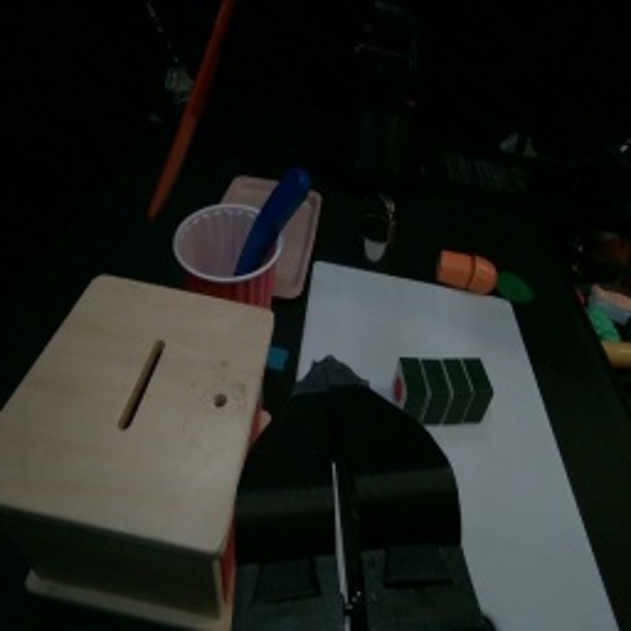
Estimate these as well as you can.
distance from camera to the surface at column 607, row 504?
0.346 m or so.
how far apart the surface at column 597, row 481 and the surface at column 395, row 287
About 0.263 m, straight-line.
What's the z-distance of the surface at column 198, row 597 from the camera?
About 0.222 m.
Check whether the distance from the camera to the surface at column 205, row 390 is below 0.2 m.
No
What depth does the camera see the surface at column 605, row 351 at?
The depth is 0.463 m.
